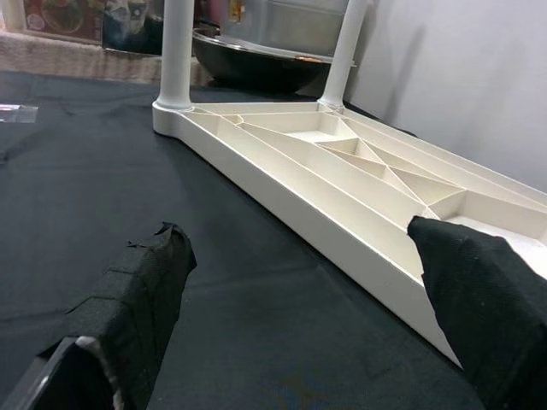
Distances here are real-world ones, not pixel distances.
Question: Please estimate how far the point at (97, 49) lies from the point at (351, 339).
Answer: They're about 0.962 m apart.

Question: Compared to the point at (384, 332), how much farther from the lens is the point at (447, 130)?
Answer: 0.413 m.

Question: Which is nearer in depth, the point at (132, 129) or the point at (194, 232)?
Answer: Closer: the point at (194, 232)

